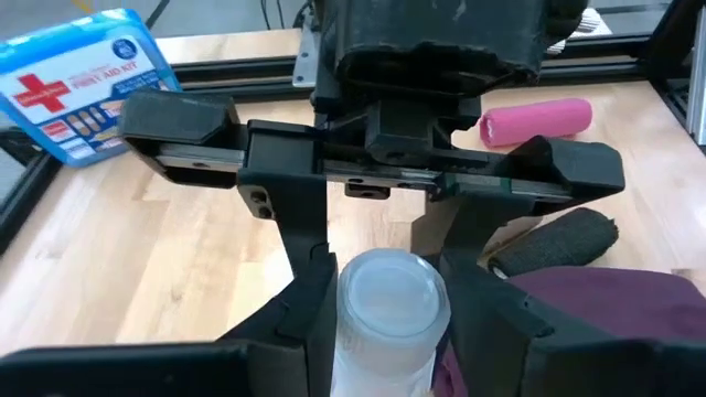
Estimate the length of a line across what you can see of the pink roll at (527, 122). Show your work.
Real span: about 11.3 cm
Edges: (480, 129), (591, 114)
Span in the image = sqrt((591 - 480)^2 + (129 - 114)^2) = 112 px
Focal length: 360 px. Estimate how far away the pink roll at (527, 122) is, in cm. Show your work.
Depth = focal length * real span / span in the image = 360 * 11.3 / 112 = 36.3 cm
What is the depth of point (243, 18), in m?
2.304
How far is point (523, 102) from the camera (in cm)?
42.9
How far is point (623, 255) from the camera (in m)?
0.307
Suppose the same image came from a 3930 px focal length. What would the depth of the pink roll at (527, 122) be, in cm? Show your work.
Depth = focal length * real span / span in the image = 3930 * 11.3 / 112 = 396.5 cm
